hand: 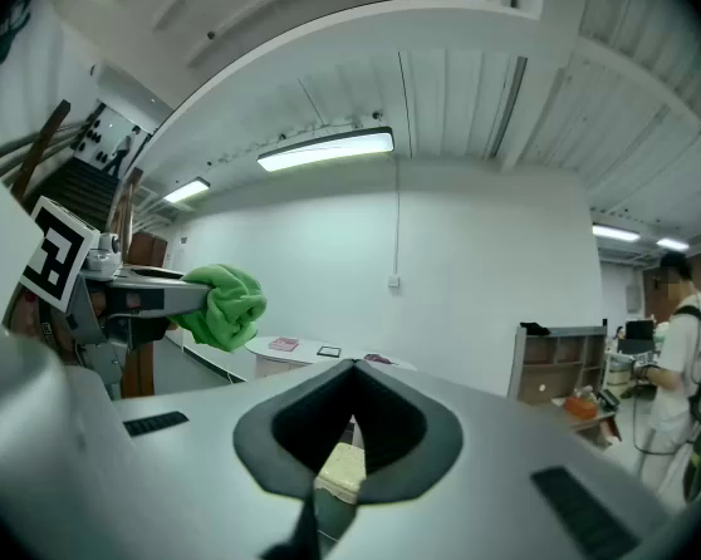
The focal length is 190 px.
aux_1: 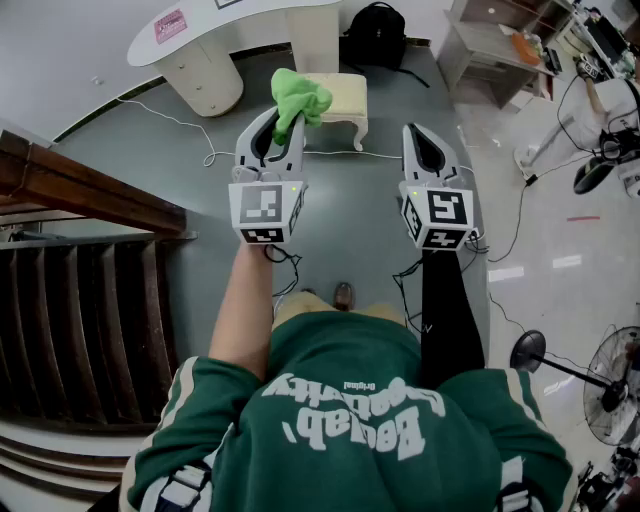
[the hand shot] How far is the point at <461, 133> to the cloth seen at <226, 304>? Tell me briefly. Somewhere around 189.9 cm.
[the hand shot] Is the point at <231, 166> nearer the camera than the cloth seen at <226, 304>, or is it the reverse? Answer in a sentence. The cloth seen at <226, 304> is nearer the lens.
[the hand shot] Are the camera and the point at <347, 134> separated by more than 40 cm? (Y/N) Y
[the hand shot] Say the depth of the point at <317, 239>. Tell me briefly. Depth: 170.9 cm.
